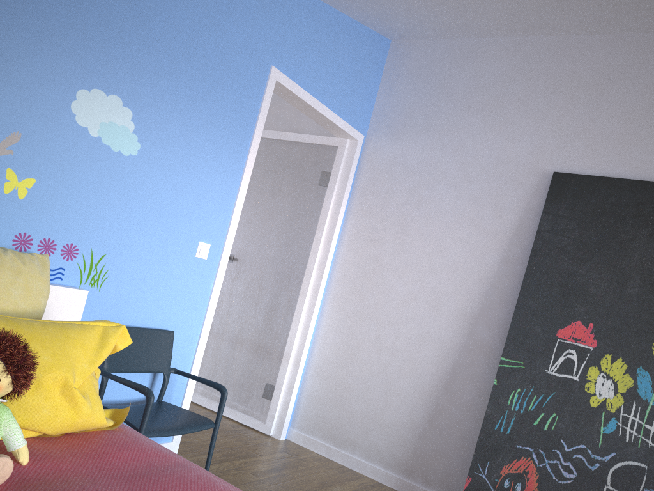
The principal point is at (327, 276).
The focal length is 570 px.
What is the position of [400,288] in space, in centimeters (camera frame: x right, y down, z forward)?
(46, 7, 358)

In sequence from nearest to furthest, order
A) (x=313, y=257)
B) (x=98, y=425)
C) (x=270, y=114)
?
(x=98, y=425)
(x=313, y=257)
(x=270, y=114)

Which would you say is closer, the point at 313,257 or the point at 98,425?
the point at 98,425

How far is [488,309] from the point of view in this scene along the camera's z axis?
3265 mm

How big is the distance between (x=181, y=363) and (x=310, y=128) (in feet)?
6.82

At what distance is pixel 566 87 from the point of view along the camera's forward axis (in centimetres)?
322

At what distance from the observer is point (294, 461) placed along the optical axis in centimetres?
341

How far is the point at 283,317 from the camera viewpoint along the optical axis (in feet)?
12.7

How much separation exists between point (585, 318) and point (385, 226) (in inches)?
53.5

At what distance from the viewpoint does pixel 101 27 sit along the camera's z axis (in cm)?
220

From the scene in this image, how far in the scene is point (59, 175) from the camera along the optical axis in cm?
218

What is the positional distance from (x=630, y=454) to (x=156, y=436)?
2.14 m

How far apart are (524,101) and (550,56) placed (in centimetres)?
29

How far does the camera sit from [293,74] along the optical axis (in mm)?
3155

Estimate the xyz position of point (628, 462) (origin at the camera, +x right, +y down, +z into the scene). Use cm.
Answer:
(141, 87, 264)

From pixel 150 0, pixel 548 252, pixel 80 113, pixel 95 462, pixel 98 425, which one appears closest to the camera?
pixel 95 462

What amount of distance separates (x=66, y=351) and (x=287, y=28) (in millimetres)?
2176

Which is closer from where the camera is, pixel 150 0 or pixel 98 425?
pixel 98 425

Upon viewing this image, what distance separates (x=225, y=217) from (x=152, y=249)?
47cm

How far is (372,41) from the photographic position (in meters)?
3.72

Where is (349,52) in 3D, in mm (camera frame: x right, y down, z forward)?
(142, -1401, 3541)

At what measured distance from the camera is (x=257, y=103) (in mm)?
2968
